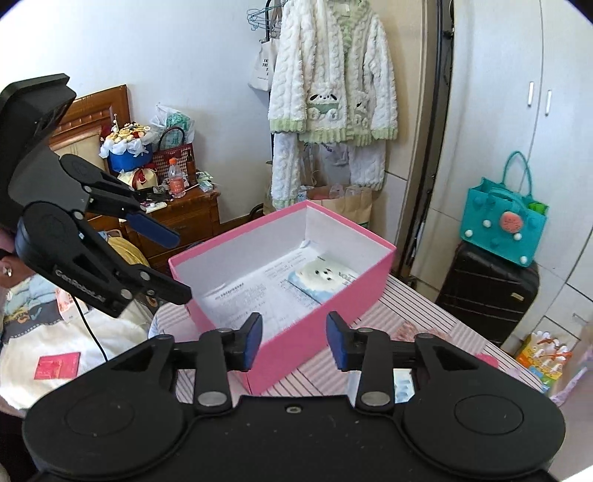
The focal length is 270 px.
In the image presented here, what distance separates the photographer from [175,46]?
38.25 inches

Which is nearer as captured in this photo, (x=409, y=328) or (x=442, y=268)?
(x=409, y=328)

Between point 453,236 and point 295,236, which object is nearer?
point 295,236

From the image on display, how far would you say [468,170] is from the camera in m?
0.880

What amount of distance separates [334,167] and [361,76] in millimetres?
635

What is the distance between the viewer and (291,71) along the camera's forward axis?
80.0 cm

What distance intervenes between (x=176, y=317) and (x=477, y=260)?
2.990 ft

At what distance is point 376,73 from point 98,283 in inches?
47.32

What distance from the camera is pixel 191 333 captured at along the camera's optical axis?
0.413m

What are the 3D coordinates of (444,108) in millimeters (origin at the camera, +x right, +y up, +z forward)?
(617, 609, 881)

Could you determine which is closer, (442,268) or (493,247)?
(493,247)

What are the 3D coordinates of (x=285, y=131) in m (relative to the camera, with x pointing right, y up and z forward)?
(-0.025, 0.446, 0.911)

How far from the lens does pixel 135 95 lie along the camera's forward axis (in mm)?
1010

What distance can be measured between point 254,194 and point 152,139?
2.647ft

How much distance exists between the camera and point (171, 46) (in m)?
0.960

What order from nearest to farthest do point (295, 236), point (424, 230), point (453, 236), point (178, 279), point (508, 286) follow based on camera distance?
point (178, 279) < point (295, 236) < point (508, 286) < point (453, 236) < point (424, 230)

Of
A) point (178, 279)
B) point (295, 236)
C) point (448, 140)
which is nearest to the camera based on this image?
point (178, 279)

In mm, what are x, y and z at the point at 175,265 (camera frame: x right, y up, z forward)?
(-176, -11, 389)

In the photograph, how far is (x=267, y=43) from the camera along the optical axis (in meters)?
1.089

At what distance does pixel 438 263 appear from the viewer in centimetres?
116.3

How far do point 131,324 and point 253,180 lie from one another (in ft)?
3.989

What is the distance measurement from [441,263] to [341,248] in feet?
2.896

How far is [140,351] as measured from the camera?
3.07 inches
